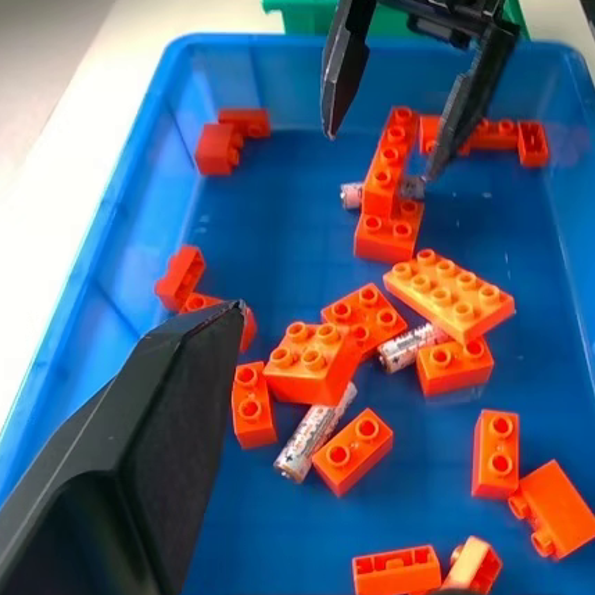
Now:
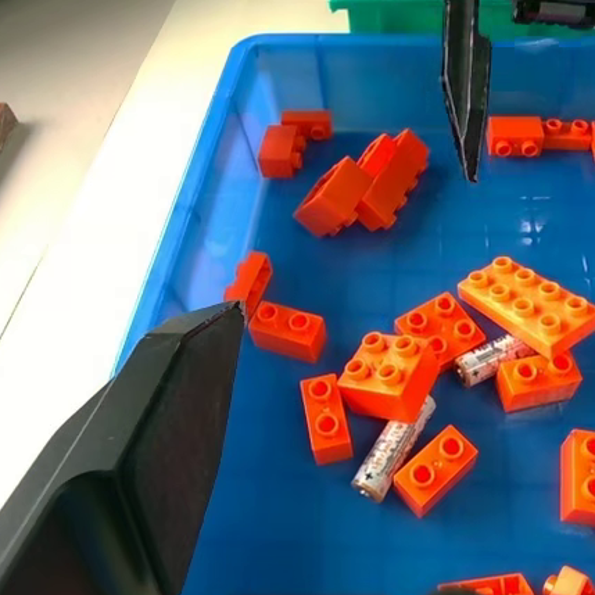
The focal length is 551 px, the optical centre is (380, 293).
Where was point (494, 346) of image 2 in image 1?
[414, 333]
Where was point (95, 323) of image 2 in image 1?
[26, 317]
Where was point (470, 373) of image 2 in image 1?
[391, 360]
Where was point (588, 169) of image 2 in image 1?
[514, 168]
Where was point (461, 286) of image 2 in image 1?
[386, 278]
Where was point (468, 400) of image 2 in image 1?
[389, 385]
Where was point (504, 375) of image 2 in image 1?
[421, 360]
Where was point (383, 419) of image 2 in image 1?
[306, 404]
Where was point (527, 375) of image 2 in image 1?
[442, 360]
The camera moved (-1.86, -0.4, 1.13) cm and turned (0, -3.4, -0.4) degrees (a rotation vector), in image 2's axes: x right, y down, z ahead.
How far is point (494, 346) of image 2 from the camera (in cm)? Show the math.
Match in image 1: (414, 333)
Lens distortion: small
With the camera's turn undone = (414, 333) rotated by (0, 3.4, 0.4) degrees = (447, 334)
Shift in x = 447 - 494 = -47 px
Pixels from centre = 447 - 380 = 67 px
Depth = (focal length · move right - pixels from centre · move ahead) / shift = (551 · (-1.86) - 67 · 1.13) / (-47) = (-1024.86 - 75.71) / (-47) = -1100.57 / (-47) = 23.4 cm
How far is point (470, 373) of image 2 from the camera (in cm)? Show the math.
Match in image 1: (391, 360)
Lens distortion: small
With the camera's turn undone = (391, 360) rotated by (0, 3.4, 0.4) degrees = (423, 360)
Shift in x = 423 - 470 = -47 px
Pixels from centre = 423 - 380 = 43 px
Depth = (focal length · move right - pixels from centre · move ahead) / shift = (551 · (-1.86) - 43 · 1.13) / (-47) = (-1024.86 - 48.59) / (-47) = -1073.45 / (-47) = 22.8 cm
